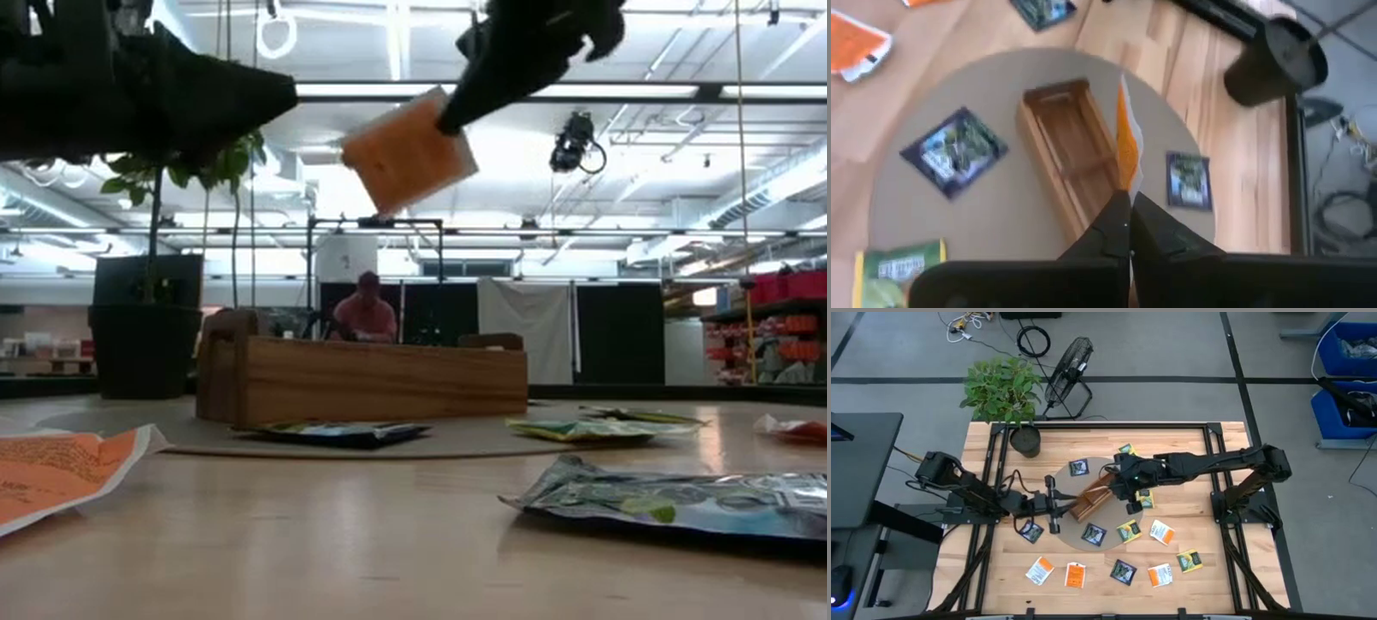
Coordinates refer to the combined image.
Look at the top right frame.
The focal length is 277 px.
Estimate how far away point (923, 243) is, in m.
0.24
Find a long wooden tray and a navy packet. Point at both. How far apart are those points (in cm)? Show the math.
Long wooden tray: pixel (1074, 158), depth ~ 31.4 cm
Navy packet: pixel (955, 152), depth ~ 27.4 cm
Offset across the image ~ 11.6 cm
Depth offset = 31.4 - 27.4 = 4.0 cm
Straight-line distance = sqrt(offset across the image**2 + depth offset**2) = sqrt(11.6**2 + 4.0**2) = 12.3 cm
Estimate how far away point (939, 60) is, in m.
0.30
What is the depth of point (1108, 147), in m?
0.29
